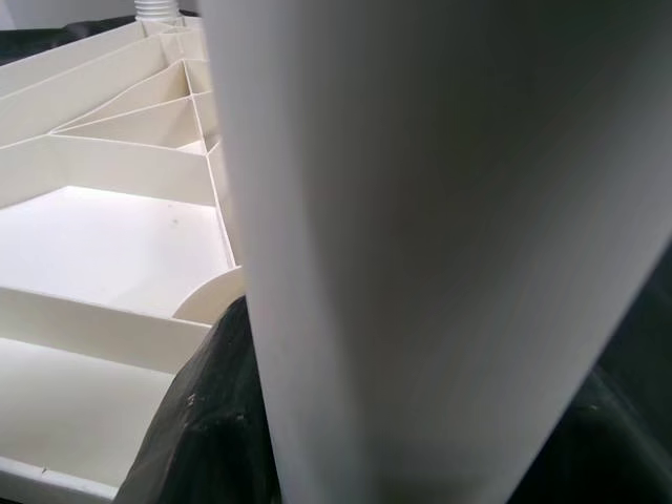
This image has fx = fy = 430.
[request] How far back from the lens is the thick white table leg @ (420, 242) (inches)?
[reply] I'd say 1.9 inches.
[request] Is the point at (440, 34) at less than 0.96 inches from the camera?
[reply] no
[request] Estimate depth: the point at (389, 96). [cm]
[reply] It's 4.3 centimetres away.
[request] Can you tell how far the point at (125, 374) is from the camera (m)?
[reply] Roughly 0.182 metres from the viewpoint.
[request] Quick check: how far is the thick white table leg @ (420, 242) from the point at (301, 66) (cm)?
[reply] Estimated: 2.3 centimetres.
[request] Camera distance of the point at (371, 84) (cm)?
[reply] Looks like 4.3 centimetres.
